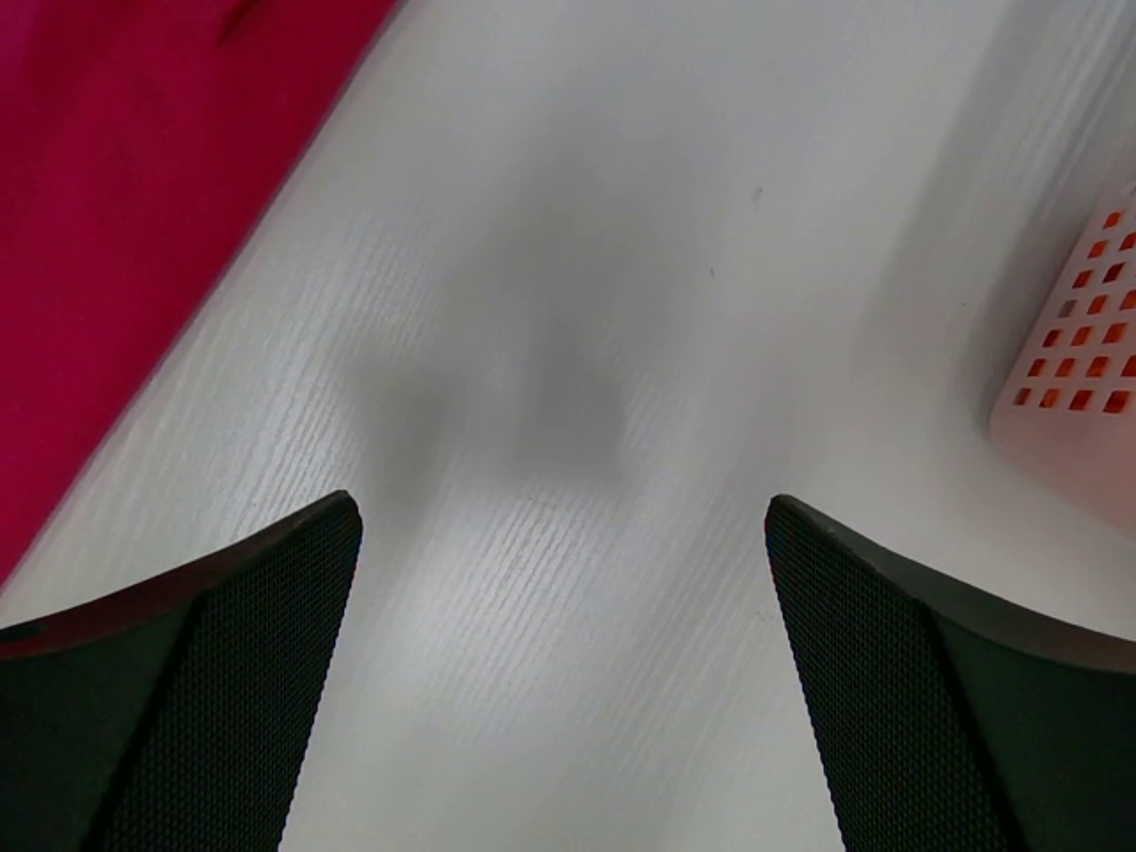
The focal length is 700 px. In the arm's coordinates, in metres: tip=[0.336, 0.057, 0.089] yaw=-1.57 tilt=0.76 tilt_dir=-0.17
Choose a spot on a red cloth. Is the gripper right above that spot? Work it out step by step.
Red cloth: at (160, 116)
Going straight down, the gripper lands at: (524, 452)
Offset right in the image ≈ -0.097 m
Offset up in the image ≈ 0.094 m
Image right, in the arm's axes = (cos(yaw), sin(yaw)) = (cos(-1.57), sin(-1.57)) = (0.001, -1.000)
Image up, in the arm's axes = (-sin(yaw), cos(yaw)) = (1.000, 0.001)
Move = offset right × image right + offset up × image up = -0.097 × (0.001, -1.000) + 0.094 × (1.000, 0.001) = (0.094, 0.097) m
New position = tip + move = (0.336, 0.057) + (0.094, 0.097) = (0.430, 0.154) m
Distance to move = √(0.094² + 0.097²) = 0.135 m
Lined up (within 0.02 m)? 0.135 ≥ 0.02, so no
